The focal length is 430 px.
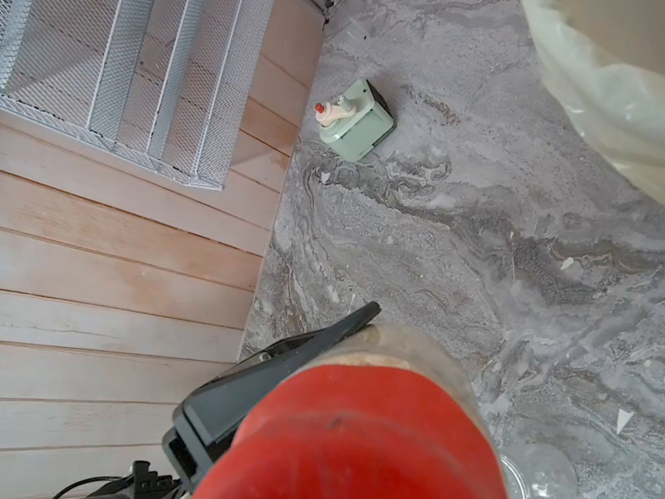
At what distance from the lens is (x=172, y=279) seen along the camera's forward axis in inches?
28.65

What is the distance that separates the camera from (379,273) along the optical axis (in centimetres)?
54.6

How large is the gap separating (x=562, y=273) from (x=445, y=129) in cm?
22.5

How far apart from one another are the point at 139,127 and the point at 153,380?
380 mm

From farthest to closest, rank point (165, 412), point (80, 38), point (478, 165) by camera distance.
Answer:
1. point (165, 412)
2. point (80, 38)
3. point (478, 165)

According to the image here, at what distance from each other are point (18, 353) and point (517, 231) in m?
0.666

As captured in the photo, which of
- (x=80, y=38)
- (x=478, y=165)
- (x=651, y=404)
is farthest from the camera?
(x=80, y=38)

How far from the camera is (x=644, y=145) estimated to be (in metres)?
0.122

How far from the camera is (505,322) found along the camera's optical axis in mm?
411

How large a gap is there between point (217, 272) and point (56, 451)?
1.157 ft

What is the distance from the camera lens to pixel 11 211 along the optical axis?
1.912 ft

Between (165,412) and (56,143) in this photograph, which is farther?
(165,412)

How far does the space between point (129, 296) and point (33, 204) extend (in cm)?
17.2

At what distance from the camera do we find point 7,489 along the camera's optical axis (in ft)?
2.013

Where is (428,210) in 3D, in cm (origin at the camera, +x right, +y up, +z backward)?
(11.7, 4.2, -51.5)

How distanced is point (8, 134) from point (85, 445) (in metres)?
0.435

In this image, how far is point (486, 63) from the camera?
50.8 cm

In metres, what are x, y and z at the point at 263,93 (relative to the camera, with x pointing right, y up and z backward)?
(-0.118, 0.250, -0.785)

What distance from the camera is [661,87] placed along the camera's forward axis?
110 mm

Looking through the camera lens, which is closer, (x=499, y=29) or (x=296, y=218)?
(x=499, y=29)

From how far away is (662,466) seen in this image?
29.4 cm

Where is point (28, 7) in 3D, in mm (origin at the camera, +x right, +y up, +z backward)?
(-337, 247, -523)

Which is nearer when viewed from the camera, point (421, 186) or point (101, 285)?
point (421, 186)
